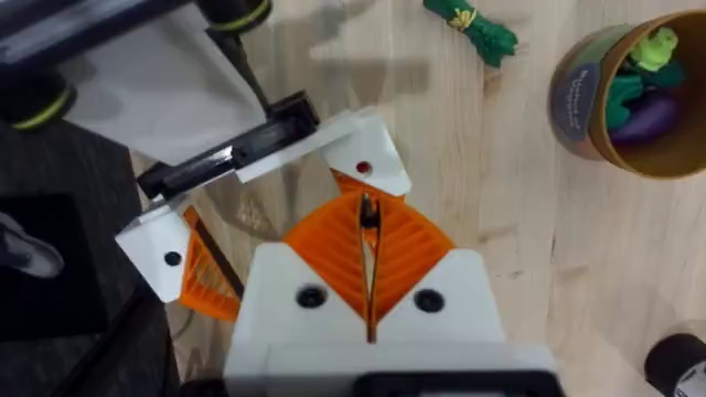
Query: Quick one: the spot at pixel column 398, row 32 nearer the lens than the spot at pixel column 688, row 357?
Result: Yes
Query: Quick one: the spot at pixel column 664, row 150 nearer the lens than the spot at pixel column 573, row 213?
Result: Yes
Query: Quick one: the spot at pixel column 59, row 349 nearer the lens than the spot at pixel column 241, row 23?
Result: No
Query: Quick check: how far is the spot at pixel column 527, row 83 from the spot at pixel column 573, row 213? Roughly is fine.
Result: Approx. 16 cm
Query: Estimate the distance between the camera and the spot at pixel column 527, row 83. Roughly is fine.
Result: Approx. 42 cm
Query: Let me check the distance from the spot at pixel column 241, row 23 to the spot at pixel column 688, row 357. Roughly is fine.
Result: Approx. 63 cm
